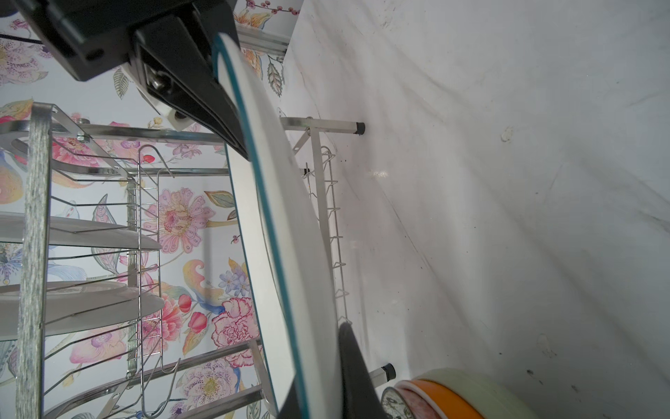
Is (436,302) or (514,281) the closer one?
(514,281)

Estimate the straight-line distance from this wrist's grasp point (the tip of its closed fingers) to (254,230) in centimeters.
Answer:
12.6

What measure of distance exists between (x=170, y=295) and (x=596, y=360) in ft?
2.24

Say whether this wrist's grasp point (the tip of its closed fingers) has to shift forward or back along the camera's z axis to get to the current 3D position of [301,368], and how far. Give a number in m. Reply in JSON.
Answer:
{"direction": "back", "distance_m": 0.037}

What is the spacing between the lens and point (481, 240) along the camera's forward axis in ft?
0.63

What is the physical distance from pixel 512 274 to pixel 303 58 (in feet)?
1.82

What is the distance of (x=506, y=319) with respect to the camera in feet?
0.58

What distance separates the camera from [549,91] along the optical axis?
15.0 cm

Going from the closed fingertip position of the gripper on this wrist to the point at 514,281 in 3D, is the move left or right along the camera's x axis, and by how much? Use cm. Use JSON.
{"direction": "right", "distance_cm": 13.5}

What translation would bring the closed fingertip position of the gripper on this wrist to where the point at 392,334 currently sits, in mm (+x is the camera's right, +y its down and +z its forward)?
(78, 105, 206)

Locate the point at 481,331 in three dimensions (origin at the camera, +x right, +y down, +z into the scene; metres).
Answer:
(0.125, 0.099, 0.195)

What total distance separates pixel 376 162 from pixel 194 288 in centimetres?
53.0

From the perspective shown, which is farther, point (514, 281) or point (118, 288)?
point (118, 288)

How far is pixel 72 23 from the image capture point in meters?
0.09

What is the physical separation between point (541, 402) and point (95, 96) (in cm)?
86.3

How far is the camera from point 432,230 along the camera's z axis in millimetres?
236

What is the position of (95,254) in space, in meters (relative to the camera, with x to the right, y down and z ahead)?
(-0.500, 0.101, 0.497)

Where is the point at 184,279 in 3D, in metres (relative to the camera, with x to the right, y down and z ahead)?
(-0.354, 0.172, 0.568)

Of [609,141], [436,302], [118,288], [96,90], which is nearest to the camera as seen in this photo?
[609,141]

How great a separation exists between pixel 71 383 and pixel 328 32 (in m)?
0.80

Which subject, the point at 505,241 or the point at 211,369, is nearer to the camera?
the point at 505,241

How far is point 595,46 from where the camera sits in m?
0.13

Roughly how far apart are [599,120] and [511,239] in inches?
3.21

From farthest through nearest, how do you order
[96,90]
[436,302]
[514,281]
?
[96,90] → [436,302] → [514,281]

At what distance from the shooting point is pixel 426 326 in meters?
0.25

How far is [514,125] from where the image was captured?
0.555ft

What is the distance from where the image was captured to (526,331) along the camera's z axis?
167 millimetres
